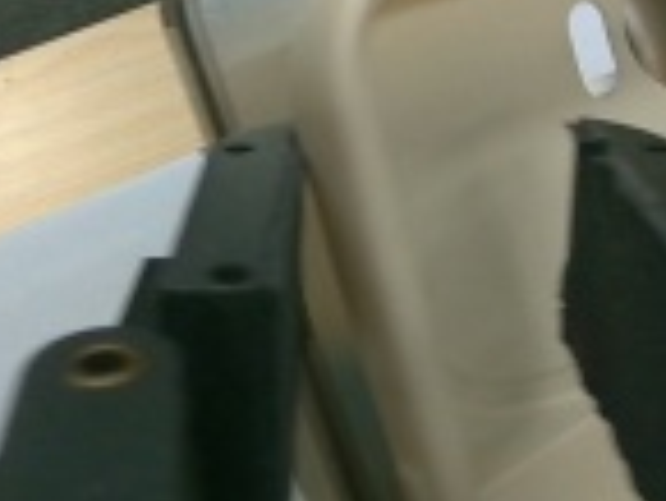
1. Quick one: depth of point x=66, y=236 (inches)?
10.2 inches
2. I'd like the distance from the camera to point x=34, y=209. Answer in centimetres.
29.5 centimetres
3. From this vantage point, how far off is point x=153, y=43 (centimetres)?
34.2 centimetres
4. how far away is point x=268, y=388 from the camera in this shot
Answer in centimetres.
7.5 centimetres
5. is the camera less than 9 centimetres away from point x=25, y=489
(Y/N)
Y
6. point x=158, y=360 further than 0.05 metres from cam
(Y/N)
Y
